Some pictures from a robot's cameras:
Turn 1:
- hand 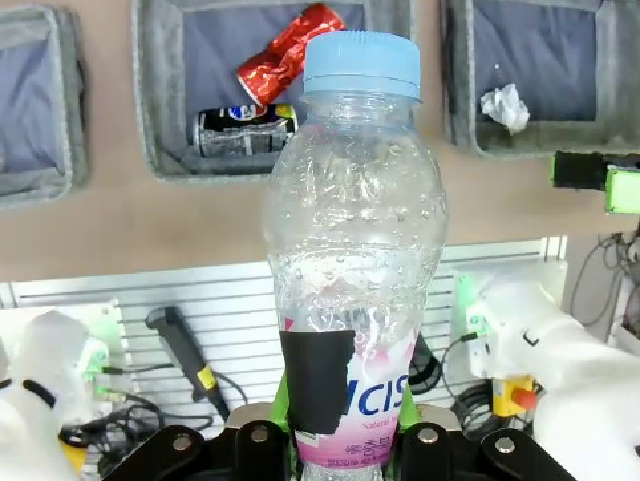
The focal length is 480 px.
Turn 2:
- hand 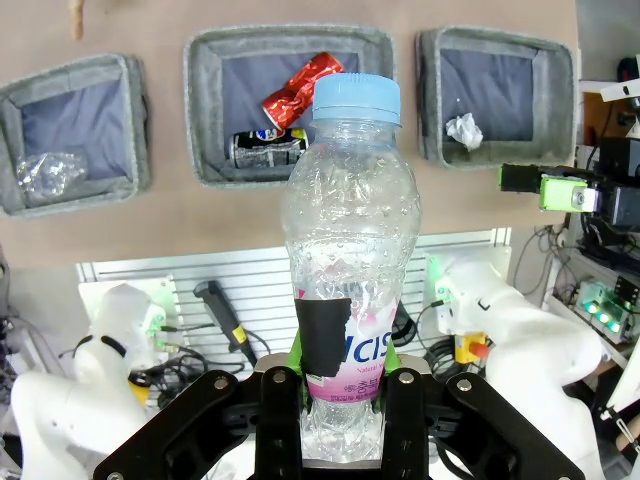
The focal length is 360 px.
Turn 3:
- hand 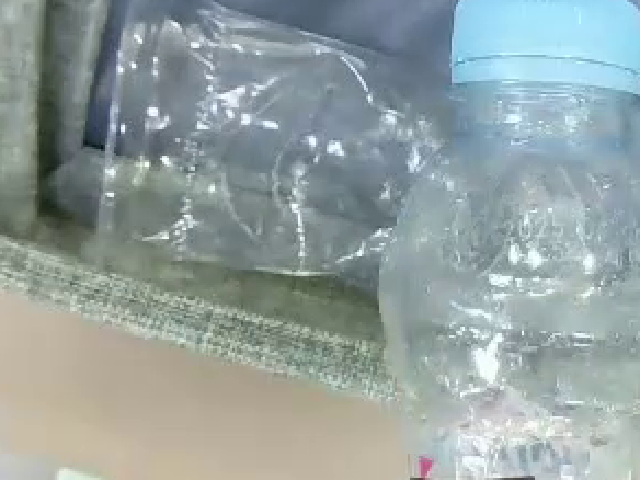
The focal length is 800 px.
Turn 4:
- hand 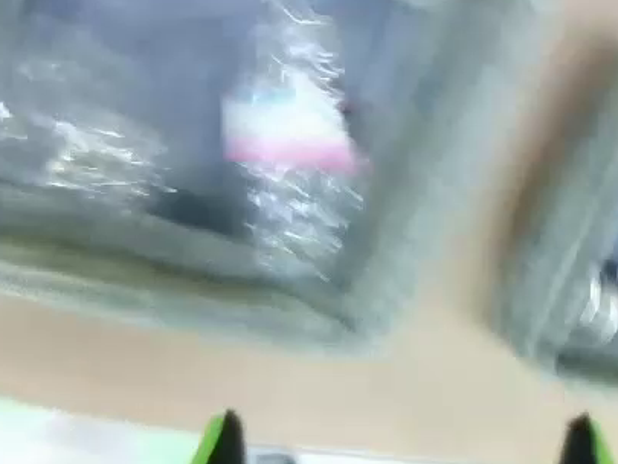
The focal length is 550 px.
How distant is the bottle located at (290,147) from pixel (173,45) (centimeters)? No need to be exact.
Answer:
9 cm.
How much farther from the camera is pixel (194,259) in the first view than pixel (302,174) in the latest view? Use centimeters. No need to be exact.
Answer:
29 cm.
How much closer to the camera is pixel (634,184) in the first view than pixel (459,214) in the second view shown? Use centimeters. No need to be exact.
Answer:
38 cm.
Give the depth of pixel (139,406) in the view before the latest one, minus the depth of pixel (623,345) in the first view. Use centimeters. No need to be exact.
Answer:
-145 cm.
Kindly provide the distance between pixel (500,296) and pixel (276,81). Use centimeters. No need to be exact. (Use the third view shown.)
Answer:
19 cm.
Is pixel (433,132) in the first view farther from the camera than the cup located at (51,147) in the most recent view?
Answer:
Yes.
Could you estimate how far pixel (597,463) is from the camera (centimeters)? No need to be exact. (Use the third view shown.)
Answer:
10 cm.
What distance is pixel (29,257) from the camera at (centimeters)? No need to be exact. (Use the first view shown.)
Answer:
56 cm.
